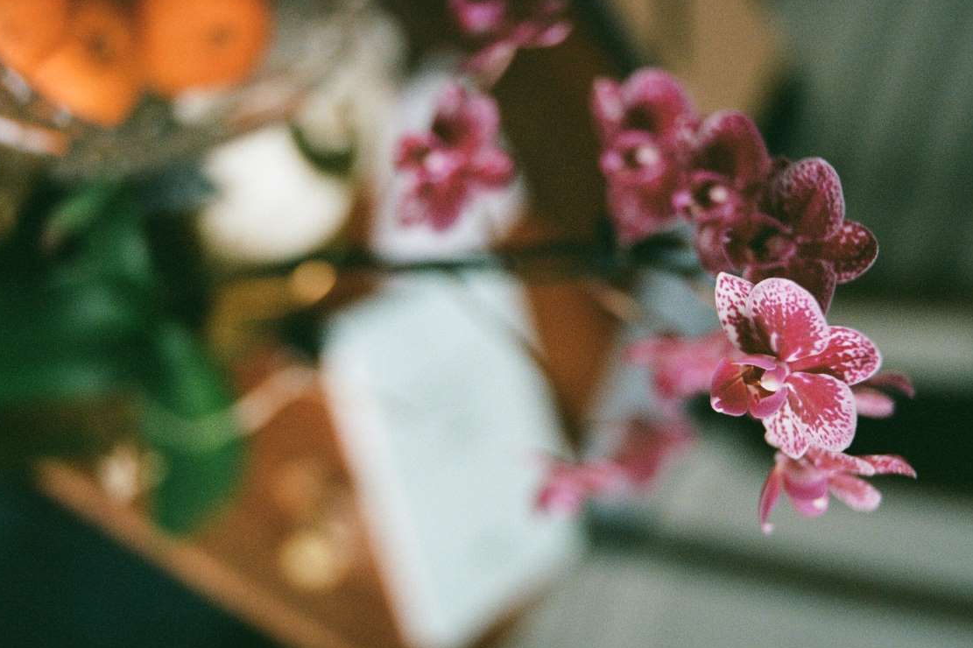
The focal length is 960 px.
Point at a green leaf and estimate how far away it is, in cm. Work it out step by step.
Pixel: (190, 429)
Endpoints: (180, 326), (198, 524)
Size in pixels = √((198 - 180)² + (524 - 326)²) = 199 px
True size ≈ 9.0 cm
Distance = focal length · true size / size in pixels = 960 · 9.0 / 199 = 43.4 cm
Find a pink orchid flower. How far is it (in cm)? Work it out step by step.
Pixel: (790, 365)
Endpoints: (725, 274), (847, 447)
Size in pixels = √((847 - 725)² + (447 - 274)²) = 212 px
True size ≈ 5.0 cm
Distance = focal length · true size / size in pixels = 960 · 5.0 / 212 = 22.6 cm
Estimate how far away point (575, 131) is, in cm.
55.7
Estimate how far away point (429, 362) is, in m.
0.599
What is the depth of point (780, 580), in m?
0.554
